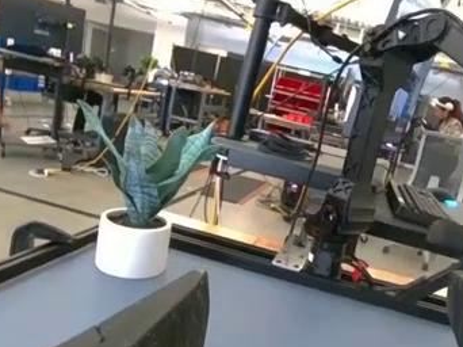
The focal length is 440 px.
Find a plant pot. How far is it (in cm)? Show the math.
Location: (131, 248)
Edges: (98, 240), (168, 250)
Size in pixels = sqrt((168 - 98)^2 + (250 - 240)^2) = 71 px
True size: about 9.7 cm
Depth = focal length * true size / size in pixels = 440 * 9.7 / 71 = 60.1 cm
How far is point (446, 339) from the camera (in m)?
0.652
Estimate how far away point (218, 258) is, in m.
0.757
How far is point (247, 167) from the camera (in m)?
1.156
